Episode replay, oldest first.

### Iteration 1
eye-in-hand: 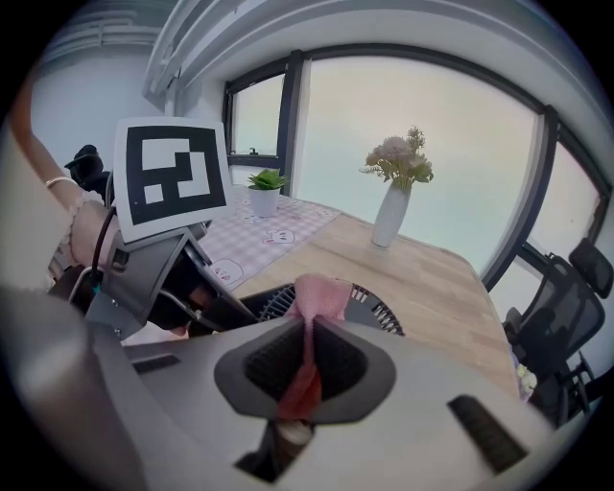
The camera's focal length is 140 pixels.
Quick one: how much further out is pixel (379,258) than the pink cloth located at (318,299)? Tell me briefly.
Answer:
By about 0.249 m.

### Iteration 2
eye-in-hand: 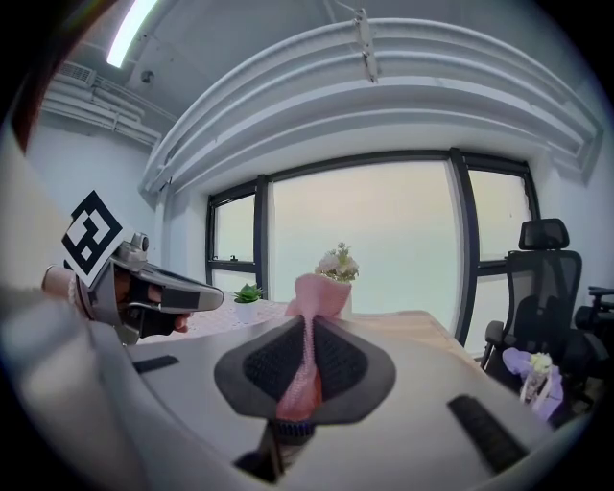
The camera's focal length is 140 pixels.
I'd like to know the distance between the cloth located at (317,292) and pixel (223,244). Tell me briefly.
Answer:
Best guess: 1.905 m.
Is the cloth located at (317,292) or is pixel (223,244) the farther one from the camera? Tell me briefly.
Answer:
That would be pixel (223,244).
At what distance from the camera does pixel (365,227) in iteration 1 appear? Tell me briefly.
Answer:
That's 0.520 m.

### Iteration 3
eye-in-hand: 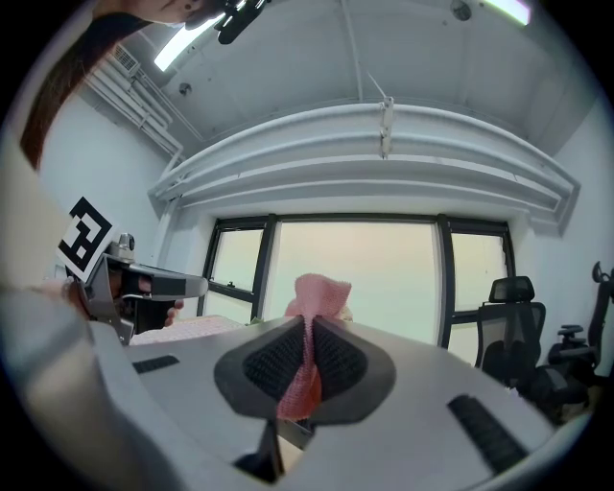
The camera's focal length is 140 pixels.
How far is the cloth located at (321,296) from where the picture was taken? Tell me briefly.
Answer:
Estimated at 0.110 m.
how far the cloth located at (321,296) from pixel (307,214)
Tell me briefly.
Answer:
Estimated: 1.406 m.
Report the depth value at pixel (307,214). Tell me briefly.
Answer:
Depth: 1.468 m.
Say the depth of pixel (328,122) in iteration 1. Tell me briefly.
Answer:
Estimated at 0.821 m.
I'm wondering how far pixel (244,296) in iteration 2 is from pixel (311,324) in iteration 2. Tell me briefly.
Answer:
Estimated: 0.549 m.
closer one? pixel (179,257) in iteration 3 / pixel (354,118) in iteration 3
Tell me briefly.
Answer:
Closer: pixel (354,118) in iteration 3
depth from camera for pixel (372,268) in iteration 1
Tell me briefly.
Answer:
Roughly 0.320 m.
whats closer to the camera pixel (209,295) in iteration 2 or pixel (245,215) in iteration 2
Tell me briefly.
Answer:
pixel (209,295) in iteration 2
